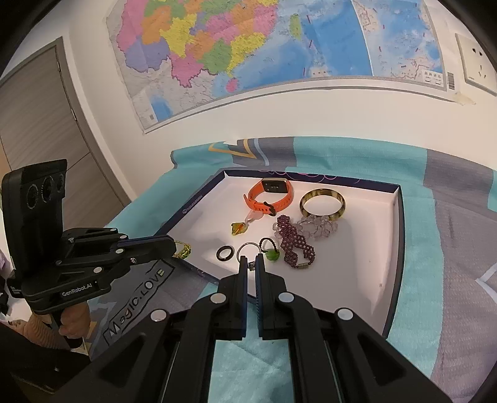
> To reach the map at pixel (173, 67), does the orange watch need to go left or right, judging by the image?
Left.
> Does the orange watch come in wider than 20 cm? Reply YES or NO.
NO.
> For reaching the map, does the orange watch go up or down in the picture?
Up.
